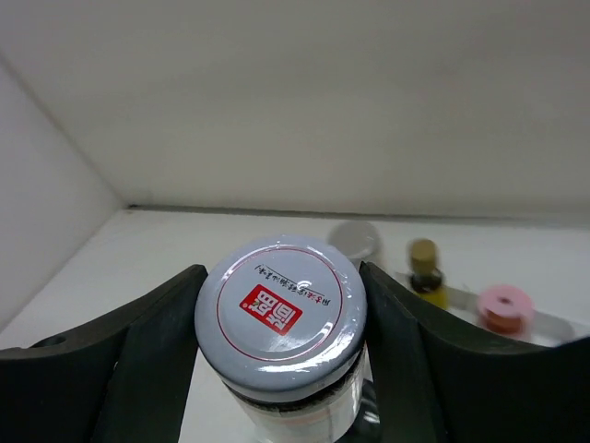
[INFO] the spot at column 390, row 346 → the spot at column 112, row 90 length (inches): 28.7
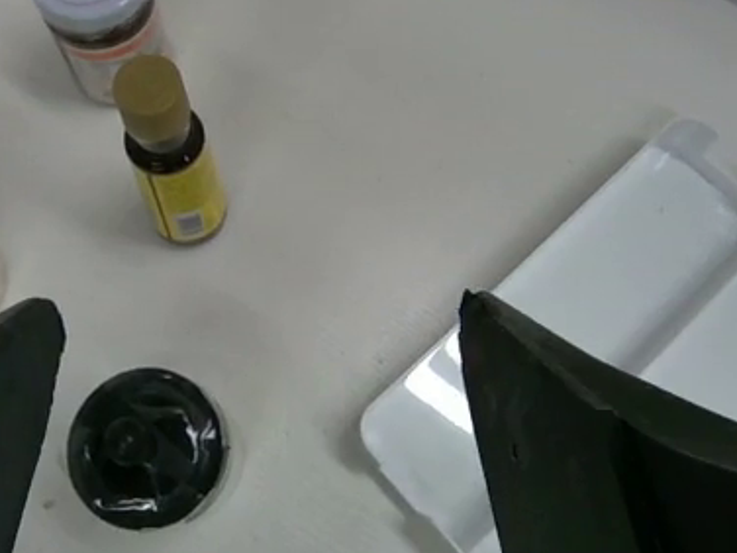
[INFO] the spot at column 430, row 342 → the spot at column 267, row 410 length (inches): 3.8
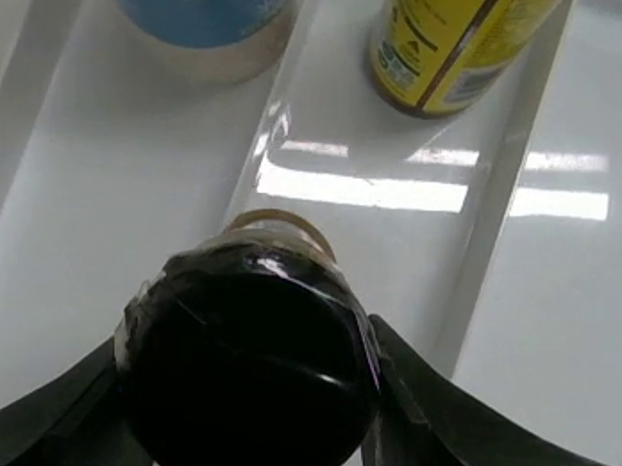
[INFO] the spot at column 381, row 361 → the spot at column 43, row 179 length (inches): 6.6
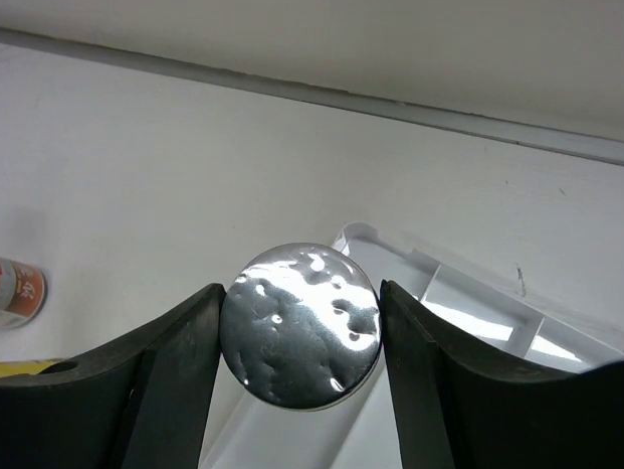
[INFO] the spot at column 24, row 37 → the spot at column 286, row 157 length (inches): 15.6
